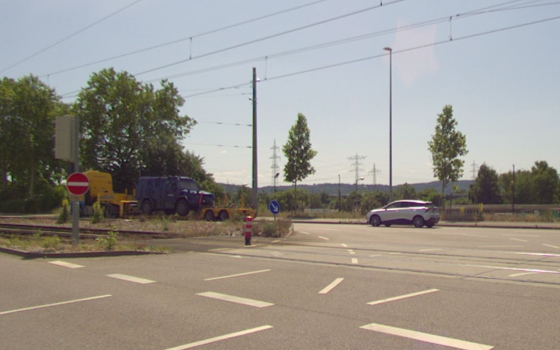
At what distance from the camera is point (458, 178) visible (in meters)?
37.8

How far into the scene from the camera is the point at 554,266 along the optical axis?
10.3 meters

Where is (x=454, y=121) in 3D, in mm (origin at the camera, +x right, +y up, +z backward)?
(12412, 3722, -37921)

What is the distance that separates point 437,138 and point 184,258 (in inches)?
1071

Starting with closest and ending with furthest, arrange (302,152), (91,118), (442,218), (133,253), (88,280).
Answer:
(88,280), (133,253), (442,218), (302,152), (91,118)

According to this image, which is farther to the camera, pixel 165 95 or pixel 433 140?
pixel 165 95

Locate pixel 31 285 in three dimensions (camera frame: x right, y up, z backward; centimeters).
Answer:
(-424, -185, -1021)

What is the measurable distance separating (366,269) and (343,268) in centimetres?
47

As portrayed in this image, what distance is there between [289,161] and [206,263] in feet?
107

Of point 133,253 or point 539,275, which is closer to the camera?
point 539,275

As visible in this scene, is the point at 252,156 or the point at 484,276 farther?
the point at 252,156

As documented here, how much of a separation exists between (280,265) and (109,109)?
55707 millimetres

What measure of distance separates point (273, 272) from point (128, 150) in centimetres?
5077

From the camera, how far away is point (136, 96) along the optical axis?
5668 cm

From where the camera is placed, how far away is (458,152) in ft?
120

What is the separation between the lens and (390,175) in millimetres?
39284

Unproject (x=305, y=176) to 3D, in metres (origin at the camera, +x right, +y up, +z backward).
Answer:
(2.16, -0.12, -44.75)

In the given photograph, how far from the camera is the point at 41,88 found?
72.6m

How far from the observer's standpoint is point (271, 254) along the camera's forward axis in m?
14.3

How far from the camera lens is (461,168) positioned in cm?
3822

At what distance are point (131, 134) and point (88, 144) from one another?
4.07 meters

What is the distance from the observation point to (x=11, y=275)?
38.3ft

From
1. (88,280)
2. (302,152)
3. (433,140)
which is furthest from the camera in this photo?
(302,152)
